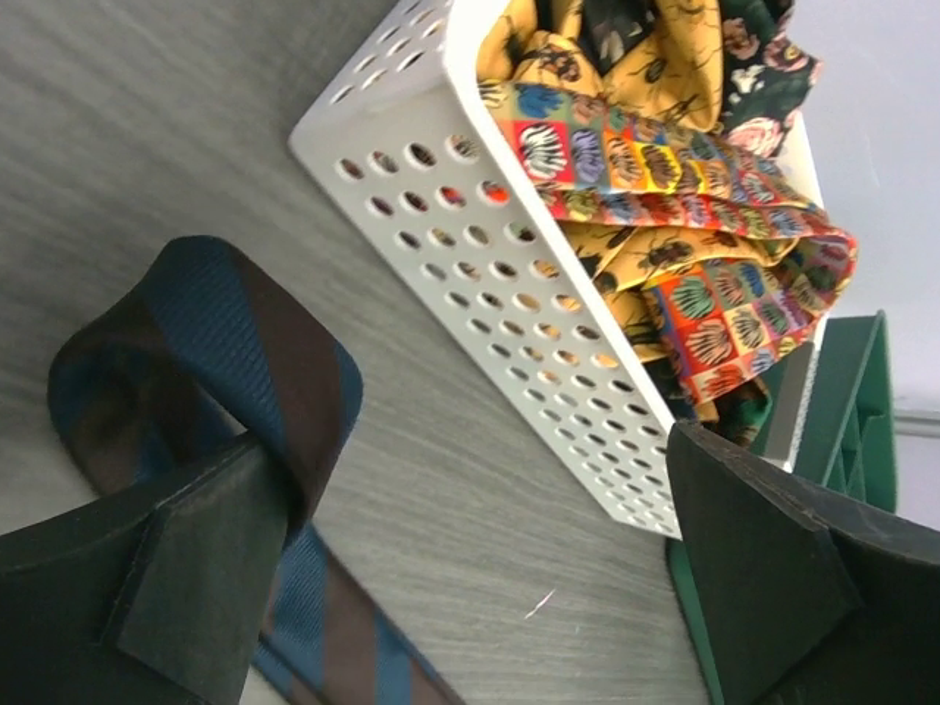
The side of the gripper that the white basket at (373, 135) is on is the left.
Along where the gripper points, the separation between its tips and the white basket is 0.071 metres.
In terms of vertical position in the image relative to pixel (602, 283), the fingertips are further down.
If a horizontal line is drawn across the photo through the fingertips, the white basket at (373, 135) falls above it.
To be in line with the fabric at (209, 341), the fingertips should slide 0.050 metres to the left.
